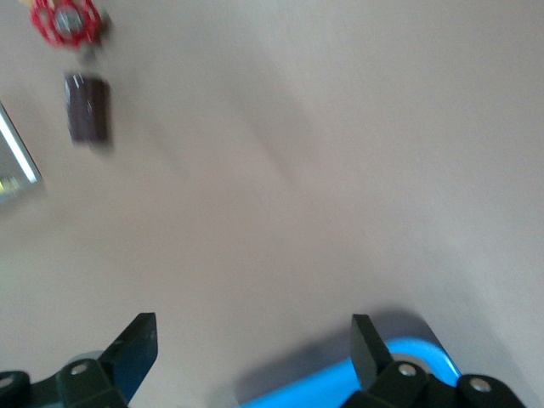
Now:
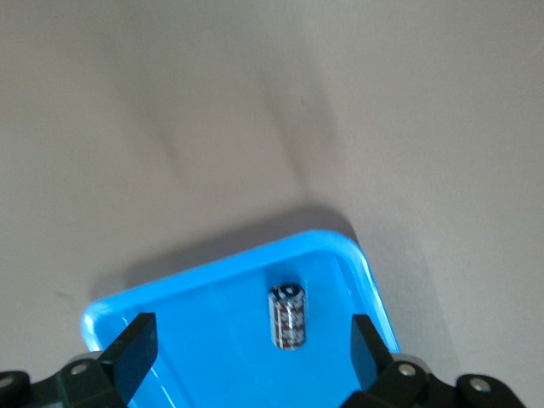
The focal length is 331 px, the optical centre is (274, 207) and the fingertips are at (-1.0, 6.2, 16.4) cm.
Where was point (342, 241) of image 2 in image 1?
[424, 346]
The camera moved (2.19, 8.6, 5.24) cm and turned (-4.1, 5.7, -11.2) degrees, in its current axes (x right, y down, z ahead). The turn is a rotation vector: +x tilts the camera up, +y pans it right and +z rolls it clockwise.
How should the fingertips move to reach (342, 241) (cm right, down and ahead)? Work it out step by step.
Same point in image 1: (424, 346)
Lens distortion: small
Corrected for the turn = (424, 346) rotated by (4.1, -5.7, 11.2) degrees = (357, 336)
Shift in y = 336 - 241 = 95 px
Pixels from centre = 336 - 207 = 129 px
Depth = (focal length * move down - pixels from centre * move ahead) / shift = (331 * 8.6 - 129 * 5.24) / 95 = (2846.6 - 675.96) / 95 = 2170.64 / 95 = 22.8 cm
Right of the camera = (x - centre x) * depth / focal length = (342 - 274) * 22.8 / 331 = 4.7 cm
Down from the camera = (y - centre y) * depth / focal length = (241 - 207) * 22.8 / 331 = 2.3 cm
Offset = (right, down, depth) - fingertips = (4.7, 2.3, 22.8) - (-1.0, 6.2, 16.4) = (5.7, -3.9, 6.4) cm
Would the fingertips close on that exact spot? no
